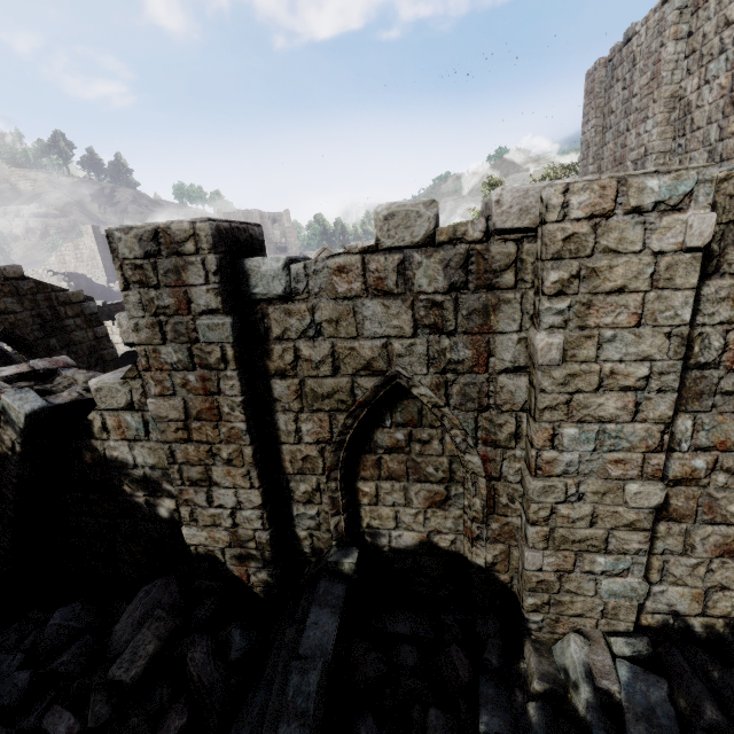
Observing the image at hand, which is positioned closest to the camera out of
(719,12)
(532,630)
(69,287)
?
(532,630)

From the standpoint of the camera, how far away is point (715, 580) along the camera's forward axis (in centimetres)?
450

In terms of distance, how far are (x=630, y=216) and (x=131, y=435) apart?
21.5 feet

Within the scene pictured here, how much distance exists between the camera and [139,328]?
4.38 m

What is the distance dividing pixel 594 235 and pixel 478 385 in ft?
6.09

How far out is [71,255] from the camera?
45219mm

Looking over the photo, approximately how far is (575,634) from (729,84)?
39.0ft

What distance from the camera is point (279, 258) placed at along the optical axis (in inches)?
164

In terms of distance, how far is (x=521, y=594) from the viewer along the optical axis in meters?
4.76

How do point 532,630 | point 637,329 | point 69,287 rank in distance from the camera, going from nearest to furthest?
point 637,329, point 532,630, point 69,287

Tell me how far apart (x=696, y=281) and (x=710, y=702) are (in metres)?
4.19

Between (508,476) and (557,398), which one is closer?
(557,398)

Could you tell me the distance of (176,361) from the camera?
4.45 metres

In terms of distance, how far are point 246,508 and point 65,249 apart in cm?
5584

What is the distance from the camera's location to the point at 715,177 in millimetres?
3025

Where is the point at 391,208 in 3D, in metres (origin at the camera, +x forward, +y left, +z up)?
(3.80, -0.26, 1.65)

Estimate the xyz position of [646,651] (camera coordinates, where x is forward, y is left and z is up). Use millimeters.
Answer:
(4266, -3246, -3313)

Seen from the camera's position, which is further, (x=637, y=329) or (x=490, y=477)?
(x=490, y=477)

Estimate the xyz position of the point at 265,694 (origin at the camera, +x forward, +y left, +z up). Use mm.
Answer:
(4133, 1143, -3687)

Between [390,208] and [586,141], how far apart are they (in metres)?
16.5

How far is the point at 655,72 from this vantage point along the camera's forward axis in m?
10.4

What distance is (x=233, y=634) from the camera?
16.2 ft

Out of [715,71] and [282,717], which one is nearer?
[282,717]
